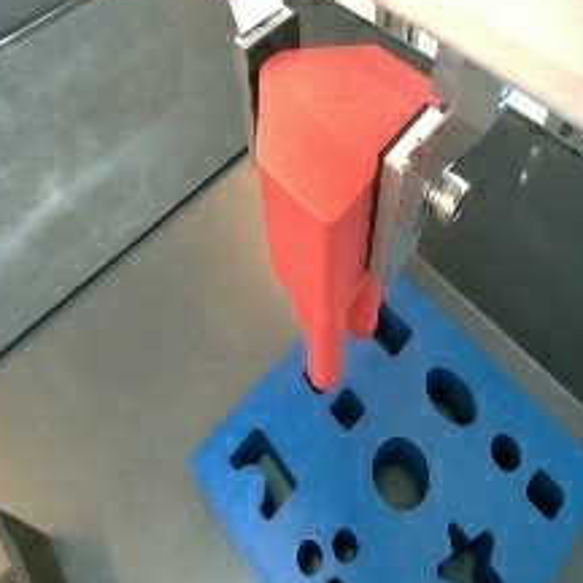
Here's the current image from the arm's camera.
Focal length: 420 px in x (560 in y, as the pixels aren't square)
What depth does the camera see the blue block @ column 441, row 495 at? In this image, the depth of the blue block @ column 441, row 495 is roughly 31.0 centimetres.
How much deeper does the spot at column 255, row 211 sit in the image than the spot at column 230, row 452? With the spot at column 230, row 452 set to zero depth, the spot at column 255, row 211 sits at 18.1 centimetres.
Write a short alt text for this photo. A robot gripper holds a red peg-like piece above a blue board with holes of various shapes.
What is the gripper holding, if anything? It is holding a red piece with a faceted top and round prongs pointing down.
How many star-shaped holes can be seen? One
